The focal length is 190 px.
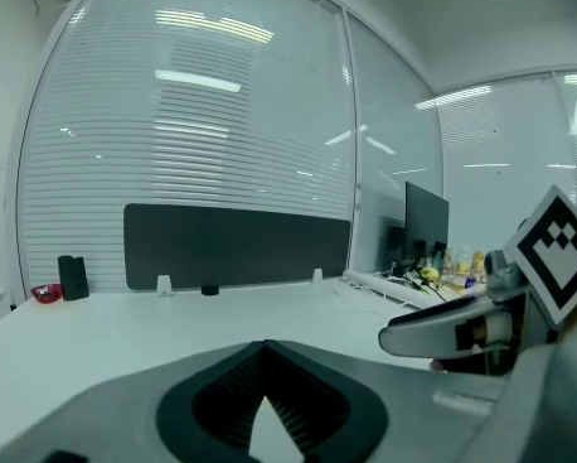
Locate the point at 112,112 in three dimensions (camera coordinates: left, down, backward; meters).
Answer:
(0.467, -0.349, -0.351)

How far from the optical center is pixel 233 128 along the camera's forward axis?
54.3 cm

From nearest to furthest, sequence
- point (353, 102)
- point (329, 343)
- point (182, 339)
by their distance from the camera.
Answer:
point (182, 339) < point (329, 343) < point (353, 102)

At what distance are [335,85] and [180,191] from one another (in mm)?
809

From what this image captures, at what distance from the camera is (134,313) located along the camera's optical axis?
1.041 ft

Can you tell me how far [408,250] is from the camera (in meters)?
0.885

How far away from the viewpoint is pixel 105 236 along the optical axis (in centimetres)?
37.0

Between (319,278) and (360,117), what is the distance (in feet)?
2.536

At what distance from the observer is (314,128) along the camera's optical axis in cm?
70.5

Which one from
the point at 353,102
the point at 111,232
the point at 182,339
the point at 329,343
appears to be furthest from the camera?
the point at 353,102

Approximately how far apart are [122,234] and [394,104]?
4.954 ft

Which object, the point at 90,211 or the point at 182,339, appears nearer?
the point at 182,339

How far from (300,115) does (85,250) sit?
2.730 feet

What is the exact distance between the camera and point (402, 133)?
1.074m

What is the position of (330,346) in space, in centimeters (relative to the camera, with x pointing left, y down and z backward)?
(-8.7, 21.7, -32.9)

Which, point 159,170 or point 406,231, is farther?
point 406,231

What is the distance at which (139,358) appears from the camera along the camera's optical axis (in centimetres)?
20.4

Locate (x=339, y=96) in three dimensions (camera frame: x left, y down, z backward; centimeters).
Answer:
(-24.4, -60.5, -77.4)

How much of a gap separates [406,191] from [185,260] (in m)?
0.951

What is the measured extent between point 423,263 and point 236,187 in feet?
3.952

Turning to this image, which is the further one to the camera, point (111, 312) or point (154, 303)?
point (154, 303)

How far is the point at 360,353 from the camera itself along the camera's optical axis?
0.310 m

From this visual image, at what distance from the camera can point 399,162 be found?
1.058m
